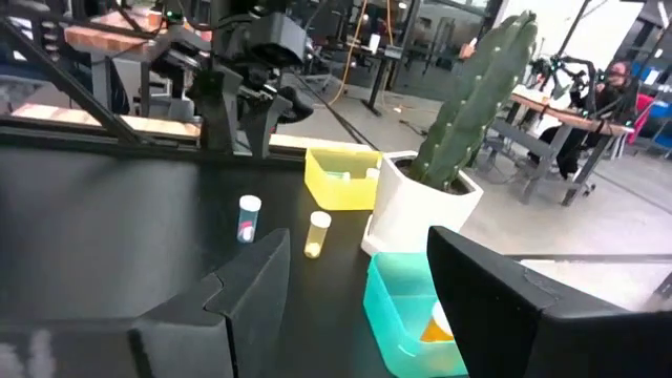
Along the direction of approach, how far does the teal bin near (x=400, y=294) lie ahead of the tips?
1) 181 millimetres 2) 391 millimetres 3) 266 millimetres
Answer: 3)
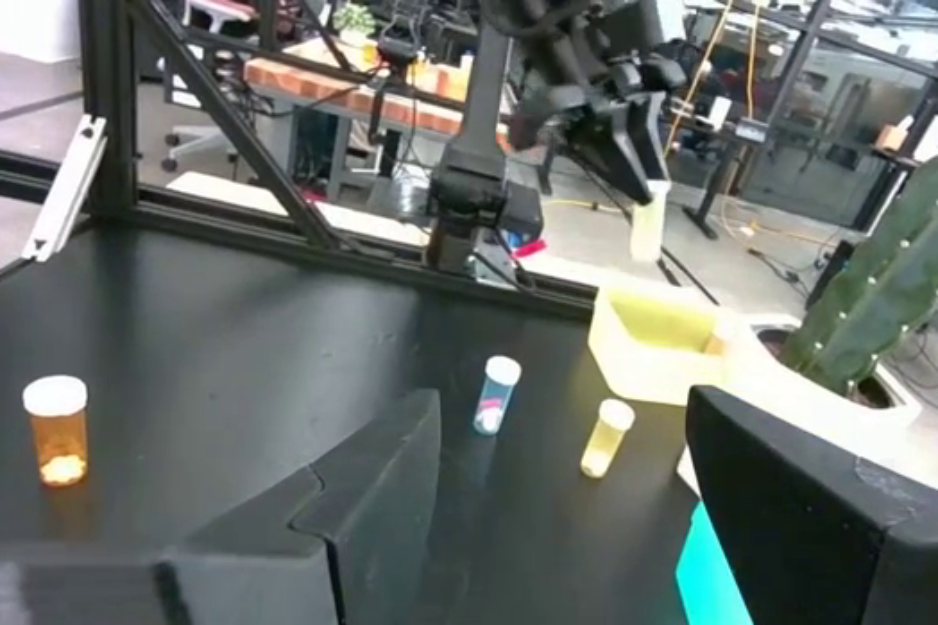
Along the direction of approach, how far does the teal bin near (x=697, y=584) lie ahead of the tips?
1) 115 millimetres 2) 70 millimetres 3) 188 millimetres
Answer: 3)
